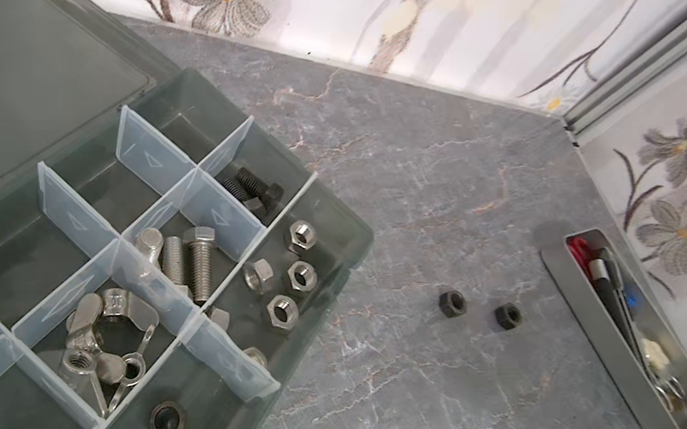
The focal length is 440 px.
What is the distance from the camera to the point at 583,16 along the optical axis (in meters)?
0.647

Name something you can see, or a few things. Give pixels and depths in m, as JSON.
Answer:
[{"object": "black screw", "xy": [254, 184], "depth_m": 0.355}, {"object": "smoky-grey organizer box", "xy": [359, 239], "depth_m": 0.350}]

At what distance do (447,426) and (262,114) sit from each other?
0.301m

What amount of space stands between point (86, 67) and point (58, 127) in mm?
62

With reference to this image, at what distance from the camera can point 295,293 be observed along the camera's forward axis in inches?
13.22

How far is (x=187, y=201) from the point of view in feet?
1.008

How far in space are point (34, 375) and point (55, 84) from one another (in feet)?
0.700

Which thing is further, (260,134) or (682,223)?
(682,223)

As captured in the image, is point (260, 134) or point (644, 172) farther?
point (644, 172)

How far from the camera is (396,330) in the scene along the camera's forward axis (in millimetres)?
383

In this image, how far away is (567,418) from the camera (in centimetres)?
43.8

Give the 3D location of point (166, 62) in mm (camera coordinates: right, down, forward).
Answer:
(-146, -117, 342)

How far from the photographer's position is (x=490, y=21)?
60.0 cm

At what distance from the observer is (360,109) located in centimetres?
50.6

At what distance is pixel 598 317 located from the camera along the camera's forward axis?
0.500 meters

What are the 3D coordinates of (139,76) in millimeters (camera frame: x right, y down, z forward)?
(-171, -108, 344)

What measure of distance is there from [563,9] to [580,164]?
0.654 ft

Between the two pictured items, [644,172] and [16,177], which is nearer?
[16,177]
